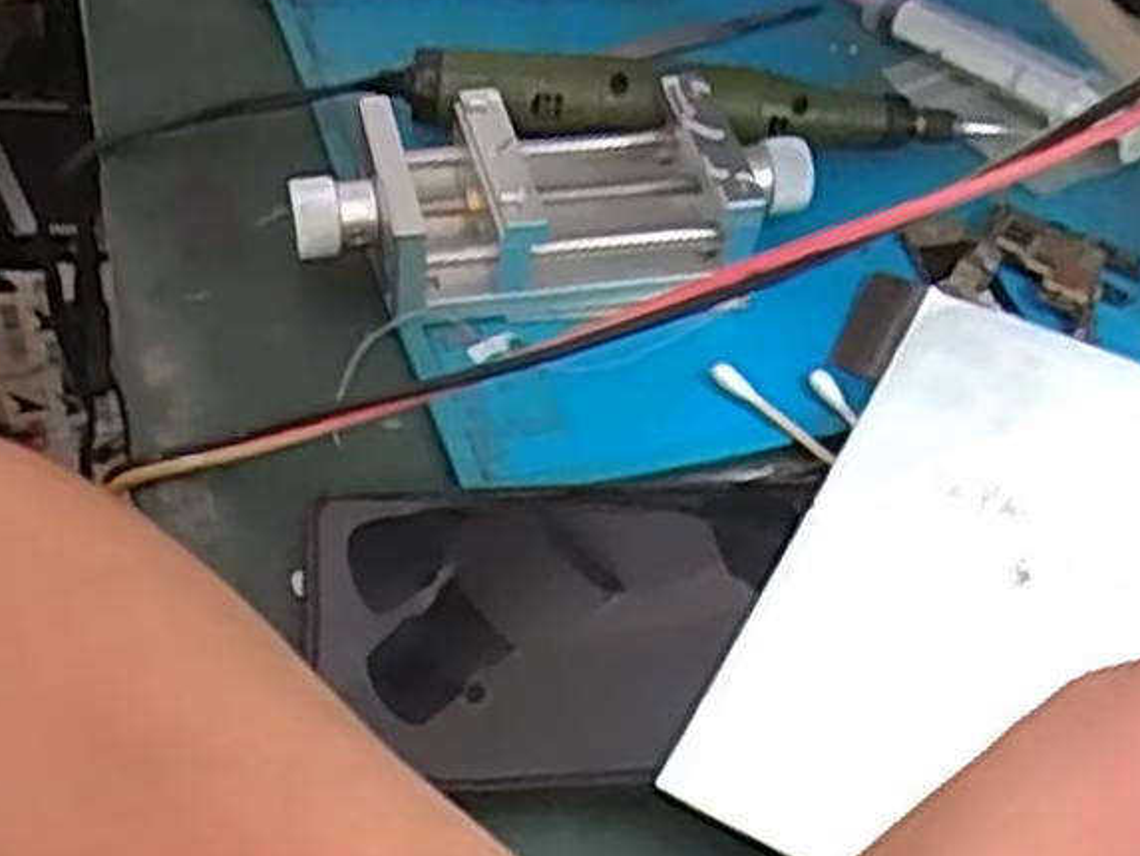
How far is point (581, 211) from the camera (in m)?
0.387
